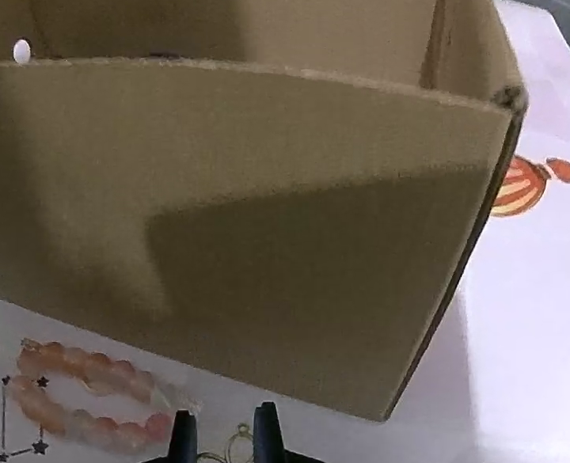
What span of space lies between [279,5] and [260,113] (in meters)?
0.230

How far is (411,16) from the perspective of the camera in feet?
0.835

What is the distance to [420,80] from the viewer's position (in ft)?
0.914

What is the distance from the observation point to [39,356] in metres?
0.157

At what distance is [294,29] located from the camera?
0.282 m

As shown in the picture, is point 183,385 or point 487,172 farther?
point 183,385

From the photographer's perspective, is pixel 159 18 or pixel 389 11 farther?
pixel 159 18

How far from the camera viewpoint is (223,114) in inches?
3.04

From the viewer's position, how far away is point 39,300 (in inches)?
6.32

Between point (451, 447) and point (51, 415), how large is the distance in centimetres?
13.3

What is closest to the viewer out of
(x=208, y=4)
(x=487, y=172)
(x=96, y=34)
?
(x=487, y=172)

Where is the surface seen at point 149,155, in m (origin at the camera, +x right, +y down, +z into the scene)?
(-0.025, -0.015, 0.089)

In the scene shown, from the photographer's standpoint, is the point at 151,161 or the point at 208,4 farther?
the point at 208,4

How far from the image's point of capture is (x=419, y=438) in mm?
141

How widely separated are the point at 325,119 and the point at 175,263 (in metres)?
0.057

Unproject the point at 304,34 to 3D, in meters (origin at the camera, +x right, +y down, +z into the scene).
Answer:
(0.014, -0.121, 0.281)

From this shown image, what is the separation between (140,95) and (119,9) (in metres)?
0.271

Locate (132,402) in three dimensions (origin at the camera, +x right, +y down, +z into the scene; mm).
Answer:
(-50, 56, 147)

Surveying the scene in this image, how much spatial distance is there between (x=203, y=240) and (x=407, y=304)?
0.149 ft

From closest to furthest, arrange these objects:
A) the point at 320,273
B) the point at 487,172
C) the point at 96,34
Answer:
the point at 487,172, the point at 320,273, the point at 96,34

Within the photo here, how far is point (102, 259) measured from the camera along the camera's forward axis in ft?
0.404

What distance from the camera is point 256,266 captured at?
10.5 cm

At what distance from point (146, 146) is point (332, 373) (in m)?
0.080
